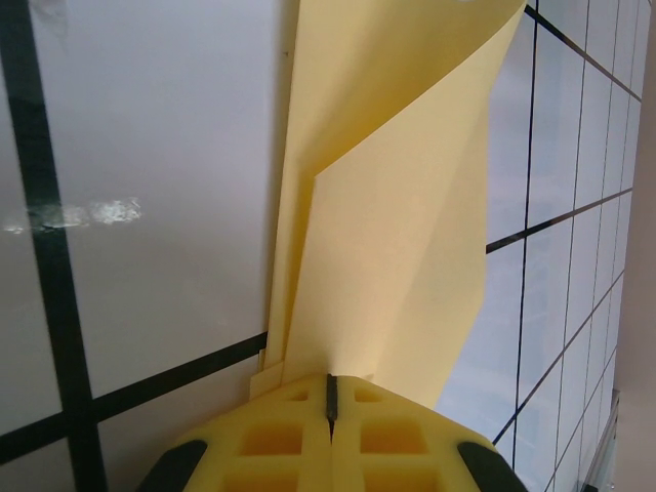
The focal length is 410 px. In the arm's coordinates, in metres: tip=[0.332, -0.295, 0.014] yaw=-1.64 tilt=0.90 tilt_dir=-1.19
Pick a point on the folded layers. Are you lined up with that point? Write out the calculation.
Folded layers: pixel (400, 236)
Where the gripper would land, going straight down: (316, 389)
Error right in the picture ≈ 0.028 m
Error up in the picture ≈ 0.035 m
Picture right, in the arm's axes = (cos(yaw), sin(yaw)) = (cos(-1.64), sin(-1.64)) = (-0.069, -0.998)
Picture up, in the arm's axes = (-sin(yaw), cos(yaw)) = (0.998, -0.069)
Move = error right · picture right + error up · picture up = 0.028 · (-0.069, -0.998) + 0.035 · (0.998, -0.069) = (0.033, -0.030) m
Target = tip + move = (0.332, -0.295) + (0.033, -0.030) = (0.365, -0.325) m
Distance to move = √(0.033² + (-0.030)²) = 0.045 m
Lined up (within 0.02 m)? 0.045 ≥ 0.02, so no
